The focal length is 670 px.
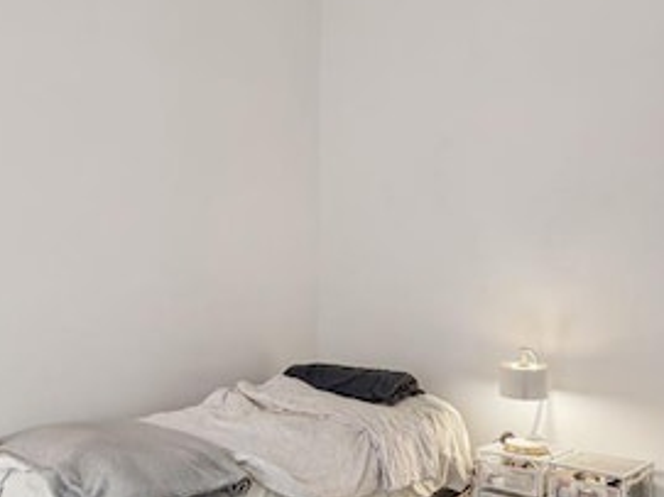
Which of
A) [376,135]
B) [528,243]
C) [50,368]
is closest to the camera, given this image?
[50,368]

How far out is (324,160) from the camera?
173 inches

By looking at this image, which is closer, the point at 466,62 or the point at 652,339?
the point at 652,339

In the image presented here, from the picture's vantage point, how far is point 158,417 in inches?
114

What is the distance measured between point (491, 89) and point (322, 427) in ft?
6.49

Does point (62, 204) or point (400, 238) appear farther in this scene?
point (400, 238)

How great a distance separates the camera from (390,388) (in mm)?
3244

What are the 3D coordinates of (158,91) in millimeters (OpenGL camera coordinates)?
(-925, 812, -3442)

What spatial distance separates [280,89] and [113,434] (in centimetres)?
252

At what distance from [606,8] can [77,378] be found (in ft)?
9.71

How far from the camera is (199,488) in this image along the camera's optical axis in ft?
6.90

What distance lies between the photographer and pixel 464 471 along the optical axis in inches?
126

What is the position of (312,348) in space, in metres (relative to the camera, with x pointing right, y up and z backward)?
(-0.15, -0.66, -4.32)

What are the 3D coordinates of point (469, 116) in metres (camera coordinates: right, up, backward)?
(0.70, 0.69, -3.70)

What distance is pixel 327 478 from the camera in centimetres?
251

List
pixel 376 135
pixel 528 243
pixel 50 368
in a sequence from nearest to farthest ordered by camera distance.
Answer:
1. pixel 50 368
2. pixel 528 243
3. pixel 376 135

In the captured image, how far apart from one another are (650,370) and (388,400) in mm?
1128

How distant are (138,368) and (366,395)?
1.15m

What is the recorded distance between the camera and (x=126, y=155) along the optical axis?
3263 mm

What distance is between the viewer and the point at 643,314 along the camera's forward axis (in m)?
3.05

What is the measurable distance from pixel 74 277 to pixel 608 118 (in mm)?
2549

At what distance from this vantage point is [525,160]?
3469 mm

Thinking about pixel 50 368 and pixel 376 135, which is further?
pixel 376 135
